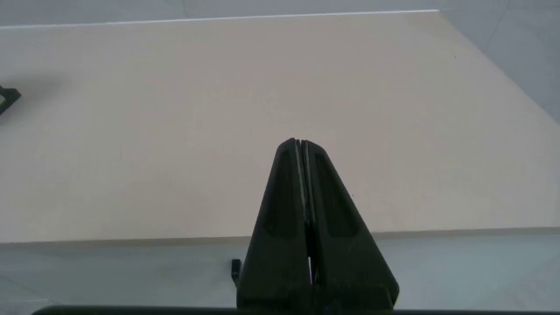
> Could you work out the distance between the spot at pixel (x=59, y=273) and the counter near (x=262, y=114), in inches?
15.0 inches
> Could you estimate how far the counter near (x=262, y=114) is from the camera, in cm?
47.3 centimetres
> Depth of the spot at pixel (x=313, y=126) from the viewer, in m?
0.449 metres
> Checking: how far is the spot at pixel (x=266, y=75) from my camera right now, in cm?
54.7 centimetres
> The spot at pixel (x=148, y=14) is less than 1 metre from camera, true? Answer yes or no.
Yes
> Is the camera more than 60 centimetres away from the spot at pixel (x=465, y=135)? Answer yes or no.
No
